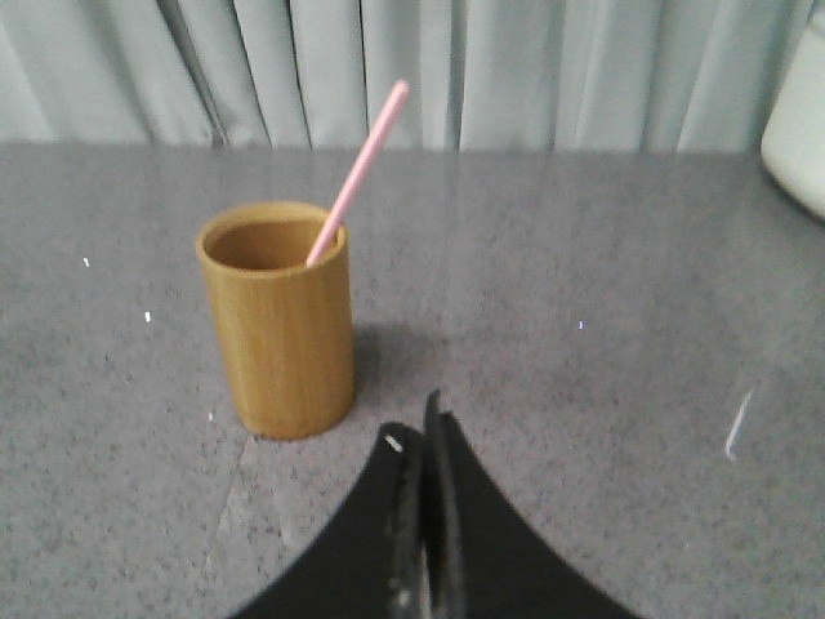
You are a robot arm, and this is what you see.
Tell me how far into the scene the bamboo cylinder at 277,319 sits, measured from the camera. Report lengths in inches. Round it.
About 13 in
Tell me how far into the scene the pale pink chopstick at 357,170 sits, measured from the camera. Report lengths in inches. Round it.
About 14 in
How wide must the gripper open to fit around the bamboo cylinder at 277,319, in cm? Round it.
About 8 cm
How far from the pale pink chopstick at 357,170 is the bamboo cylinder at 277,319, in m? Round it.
About 0.09 m
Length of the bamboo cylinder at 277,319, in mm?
About 145 mm
